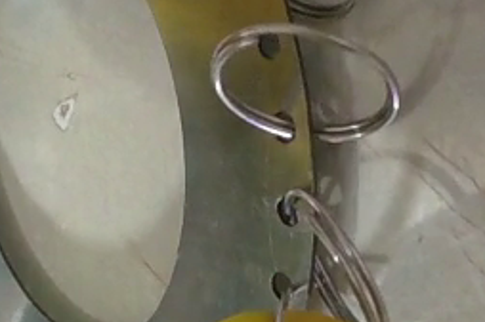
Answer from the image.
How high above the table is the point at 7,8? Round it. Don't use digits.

Zero inches

